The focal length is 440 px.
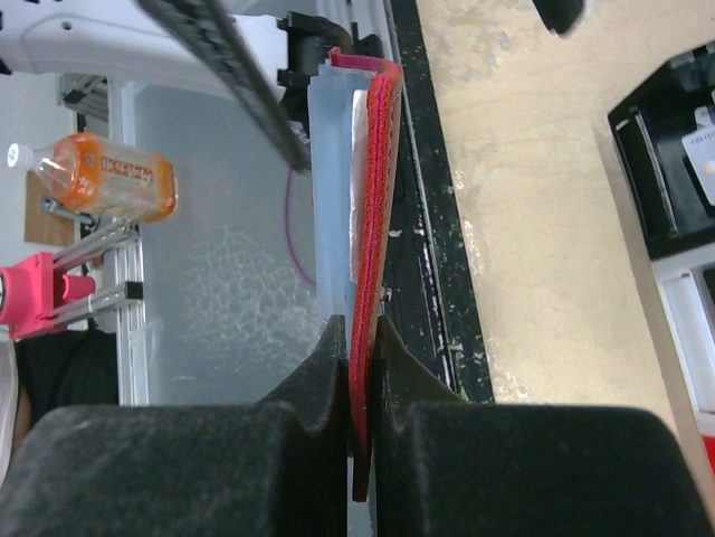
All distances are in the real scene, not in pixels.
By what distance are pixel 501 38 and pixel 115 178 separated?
0.509 meters

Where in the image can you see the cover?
(371, 190)

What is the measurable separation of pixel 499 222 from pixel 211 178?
0.430 meters

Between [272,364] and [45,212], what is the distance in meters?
2.491

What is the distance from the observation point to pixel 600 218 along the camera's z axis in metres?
0.362

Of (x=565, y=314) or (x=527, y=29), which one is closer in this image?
(x=565, y=314)

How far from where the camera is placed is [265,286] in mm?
562

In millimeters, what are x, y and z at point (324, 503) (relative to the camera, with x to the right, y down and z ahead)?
(-6, 32, 61)

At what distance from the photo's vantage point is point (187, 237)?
663mm

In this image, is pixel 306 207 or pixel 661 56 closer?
pixel 661 56

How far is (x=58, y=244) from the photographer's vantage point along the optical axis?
7.885ft

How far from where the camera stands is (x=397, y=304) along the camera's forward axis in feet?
1.504

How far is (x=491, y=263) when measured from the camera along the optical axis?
41.2cm

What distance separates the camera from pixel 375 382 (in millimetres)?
87

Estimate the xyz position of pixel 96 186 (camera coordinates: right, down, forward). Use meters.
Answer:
(-0.351, -0.115, 0.568)

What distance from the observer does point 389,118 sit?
0.275 feet

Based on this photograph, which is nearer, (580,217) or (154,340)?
(580,217)

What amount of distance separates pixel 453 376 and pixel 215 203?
1.371 ft
